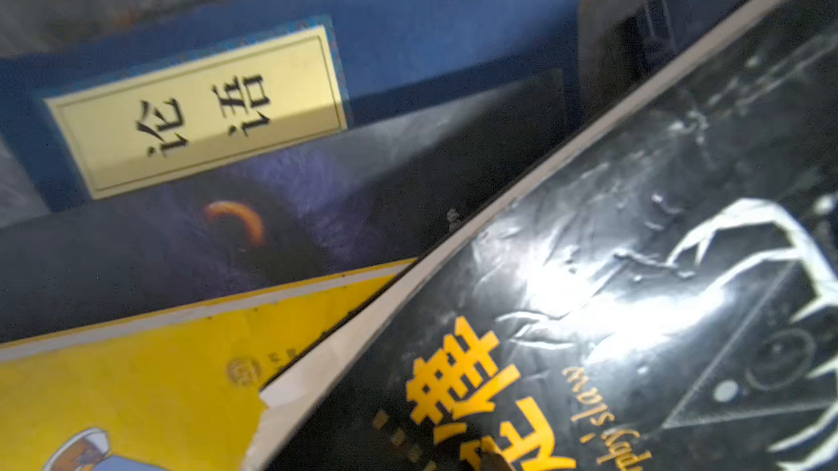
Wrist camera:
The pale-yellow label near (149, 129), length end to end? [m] approximately 0.099 m
